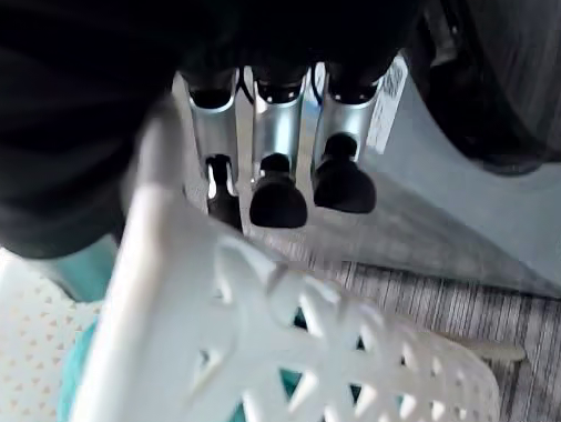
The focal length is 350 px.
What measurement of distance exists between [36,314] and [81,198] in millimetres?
257

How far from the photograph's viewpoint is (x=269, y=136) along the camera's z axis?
0.456 feet

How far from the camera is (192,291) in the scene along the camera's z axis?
0.243 ft

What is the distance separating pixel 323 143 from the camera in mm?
139

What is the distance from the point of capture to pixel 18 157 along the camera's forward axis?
0.054 meters

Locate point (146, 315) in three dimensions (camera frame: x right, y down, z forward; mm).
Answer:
(-26, 20, 65)

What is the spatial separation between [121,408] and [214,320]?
2.6 cm

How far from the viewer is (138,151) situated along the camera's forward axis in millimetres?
66

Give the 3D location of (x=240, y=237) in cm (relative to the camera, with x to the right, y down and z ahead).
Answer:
(-1.1, 0.7, 9.5)

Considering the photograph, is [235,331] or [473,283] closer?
[235,331]

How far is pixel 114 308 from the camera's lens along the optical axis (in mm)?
66

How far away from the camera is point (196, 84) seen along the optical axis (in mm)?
119

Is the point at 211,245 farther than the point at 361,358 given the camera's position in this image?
No

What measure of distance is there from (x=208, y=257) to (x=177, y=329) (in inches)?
0.72

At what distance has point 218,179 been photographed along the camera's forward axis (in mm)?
149

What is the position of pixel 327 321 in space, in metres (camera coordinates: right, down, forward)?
(0.016, 0.037, 0.114)

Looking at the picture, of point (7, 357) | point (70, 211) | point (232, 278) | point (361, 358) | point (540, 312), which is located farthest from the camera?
point (540, 312)

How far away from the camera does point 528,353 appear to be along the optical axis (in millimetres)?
479

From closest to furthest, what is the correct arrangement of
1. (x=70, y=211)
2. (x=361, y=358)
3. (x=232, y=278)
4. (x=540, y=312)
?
(x=70, y=211), (x=232, y=278), (x=361, y=358), (x=540, y=312)

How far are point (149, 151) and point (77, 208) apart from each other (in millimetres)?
18

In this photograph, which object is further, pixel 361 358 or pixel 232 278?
pixel 361 358

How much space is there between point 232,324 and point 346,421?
0.196ft

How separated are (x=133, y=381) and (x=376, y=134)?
21.9 cm
